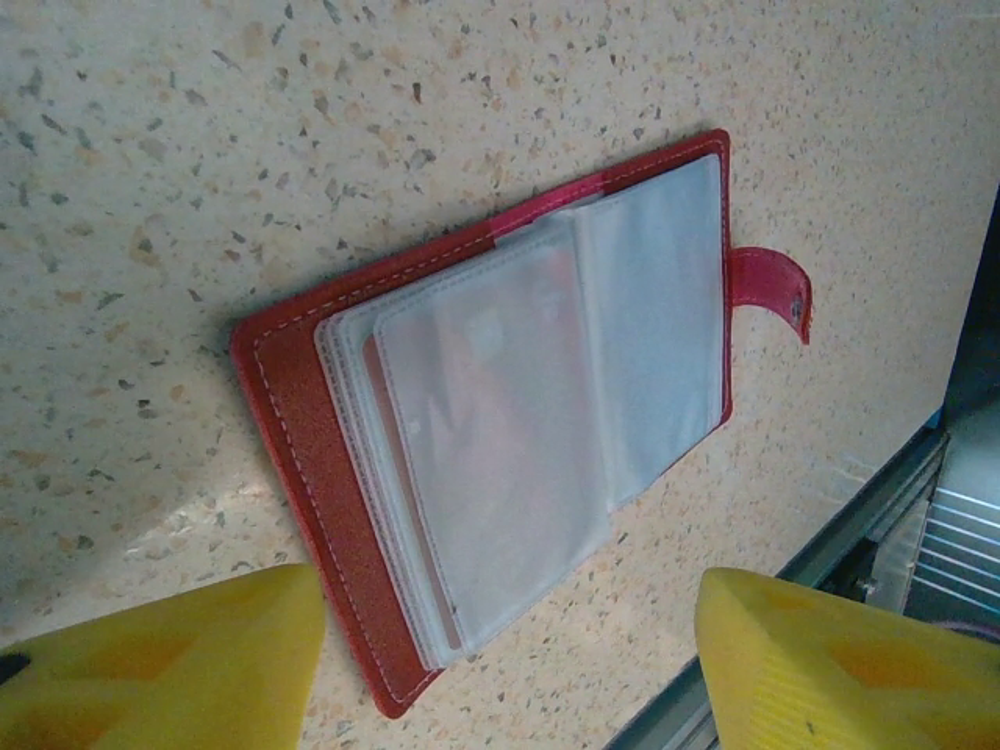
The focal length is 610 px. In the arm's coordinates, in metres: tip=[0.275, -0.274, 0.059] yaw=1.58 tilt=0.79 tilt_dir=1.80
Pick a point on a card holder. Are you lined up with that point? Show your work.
Card holder: at (463, 402)
Going straight down, the gripper lands at: (366, 502)
Offset right in the picture ≈ 0.023 m
Offset up in the picture ≈ 0.016 m
Picture right, in the arm's axes = (cos(yaw), sin(yaw)) = (cos(1.58), sin(1.58)) = (-0.009, 1.000)
Picture up, in the arm's axes = (-sin(yaw), cos(yaw)) = (-1.000, -0.009)
Move = offset right × picture right + offset up × picture up = 0.023 × (-0.009, 1.000) + 0.016 × (-1.000, -0.009) = (-0.016, 0.023) m
Goal = tip + move = (0.275, -0.274) + (-0.016, 0.023) = (0.259, -0.251) m
Length of the move = √((-0.016)² + 0.023²) = 0.028 m
Lined up (within 0.02 m)? 0.028 ≥ 0.02, so no
